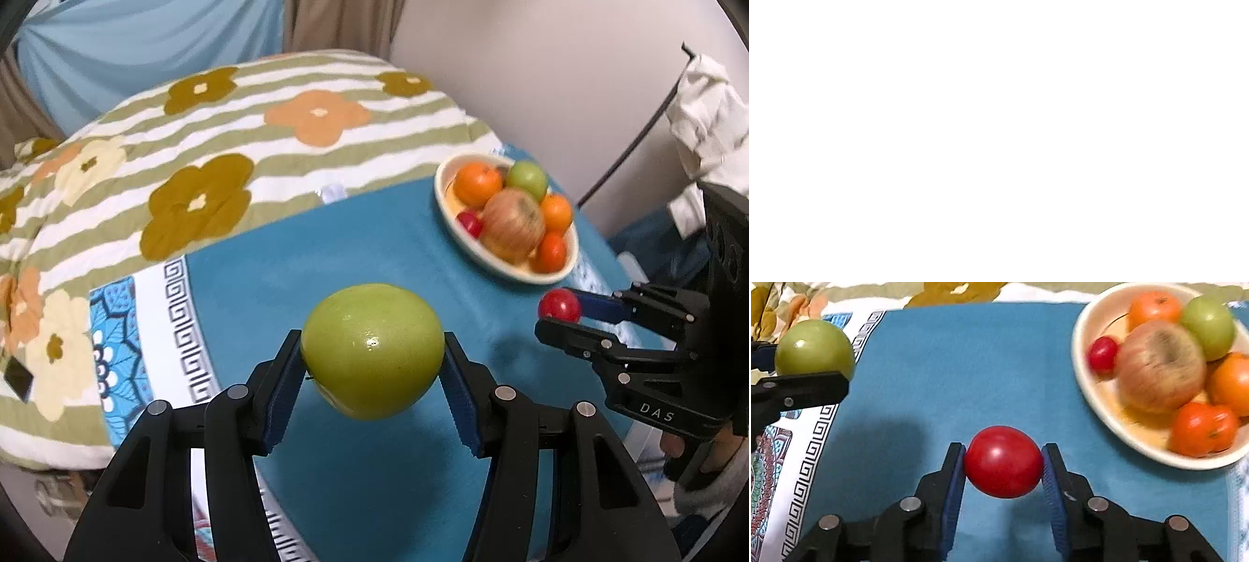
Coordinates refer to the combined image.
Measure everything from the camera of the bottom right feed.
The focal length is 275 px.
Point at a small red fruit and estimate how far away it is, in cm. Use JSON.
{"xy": [1003, 462], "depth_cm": 10.3}
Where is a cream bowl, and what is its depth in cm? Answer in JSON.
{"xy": [1095, 328], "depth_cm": 24.5}
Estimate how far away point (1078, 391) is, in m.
0.235
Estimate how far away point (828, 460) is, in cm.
23.5
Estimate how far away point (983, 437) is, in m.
0.111
